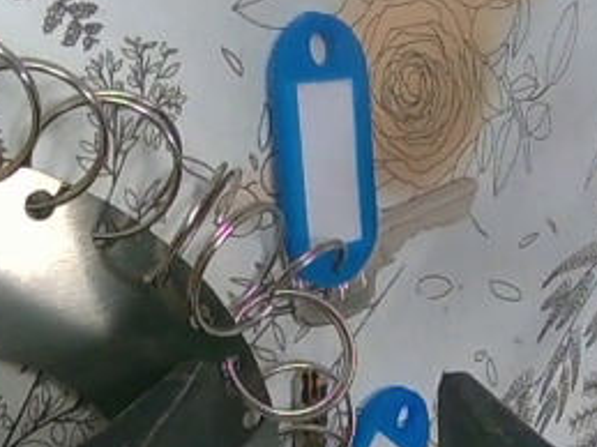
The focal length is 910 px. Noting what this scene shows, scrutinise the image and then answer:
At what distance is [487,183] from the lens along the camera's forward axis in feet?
0.65

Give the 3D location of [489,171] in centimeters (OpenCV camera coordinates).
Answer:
(4.2, -1.1, 19.9)

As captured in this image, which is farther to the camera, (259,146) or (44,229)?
(259,146)

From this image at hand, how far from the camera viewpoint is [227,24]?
0.15 m

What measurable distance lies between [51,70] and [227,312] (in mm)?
50

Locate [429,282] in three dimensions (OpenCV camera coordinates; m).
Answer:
(0.028, 0.013, 0.192)

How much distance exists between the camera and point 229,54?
15.3 cm

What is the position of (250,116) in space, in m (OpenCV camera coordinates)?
(-0.008, -0.018, 0.157)

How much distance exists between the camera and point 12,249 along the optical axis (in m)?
0.13

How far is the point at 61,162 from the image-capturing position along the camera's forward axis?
0.14 metres

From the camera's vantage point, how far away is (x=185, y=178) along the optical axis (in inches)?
5.94

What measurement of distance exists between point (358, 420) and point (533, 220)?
0.07 meters

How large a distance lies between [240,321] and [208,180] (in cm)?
2.6

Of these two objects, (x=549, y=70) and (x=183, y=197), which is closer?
(x=183, y=197)

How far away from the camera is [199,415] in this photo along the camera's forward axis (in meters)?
0.13

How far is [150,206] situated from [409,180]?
5.9 centimetres

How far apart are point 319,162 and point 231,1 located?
0.03m

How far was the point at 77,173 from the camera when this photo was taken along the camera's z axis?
139mm

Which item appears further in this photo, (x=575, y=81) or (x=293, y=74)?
(x=575, y=81)

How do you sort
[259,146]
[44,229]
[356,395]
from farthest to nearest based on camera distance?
[356,395] → [259,146] → [44,229]

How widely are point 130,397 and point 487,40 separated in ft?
0.35

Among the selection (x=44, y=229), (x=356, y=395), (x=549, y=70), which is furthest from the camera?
(x=549, y=70)

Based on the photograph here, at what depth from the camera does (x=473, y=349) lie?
20.4cm
